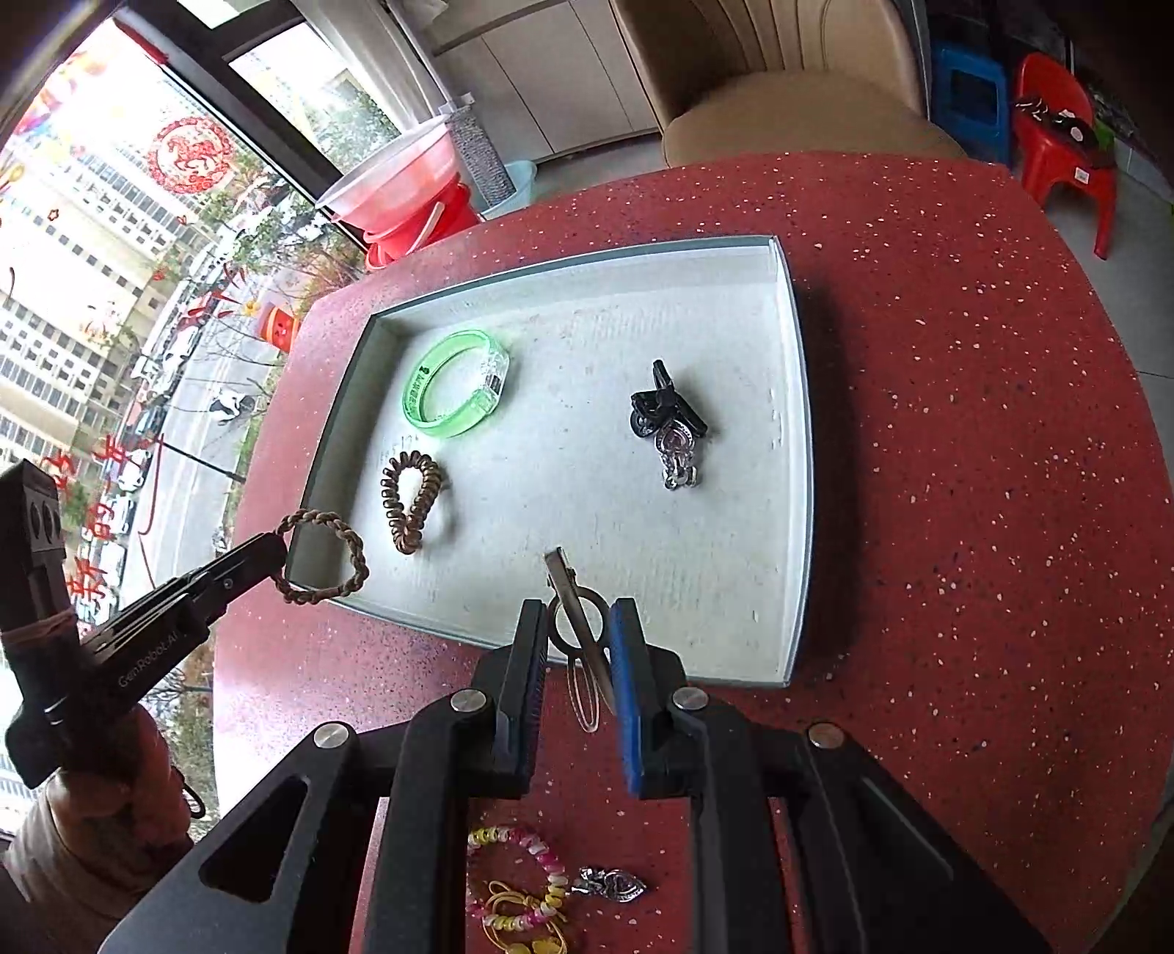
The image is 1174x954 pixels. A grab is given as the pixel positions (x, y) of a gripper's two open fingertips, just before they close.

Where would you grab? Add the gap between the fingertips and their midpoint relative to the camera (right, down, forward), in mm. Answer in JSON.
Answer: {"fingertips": [[378, 481], [463, 517]], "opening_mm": 81, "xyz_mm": [-95, -2, 257]}

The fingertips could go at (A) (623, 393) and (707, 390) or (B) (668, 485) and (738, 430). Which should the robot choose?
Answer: A

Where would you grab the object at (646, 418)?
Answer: [[595, 455], [740, 391]]

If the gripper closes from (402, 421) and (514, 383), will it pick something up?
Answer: Yes

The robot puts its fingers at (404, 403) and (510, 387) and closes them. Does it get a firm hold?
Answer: Yes

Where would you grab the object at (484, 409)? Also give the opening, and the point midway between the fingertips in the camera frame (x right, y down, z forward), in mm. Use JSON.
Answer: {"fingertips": [[411, 437], [503, 332]], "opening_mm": 90, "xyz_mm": [-76, -75, 277]}

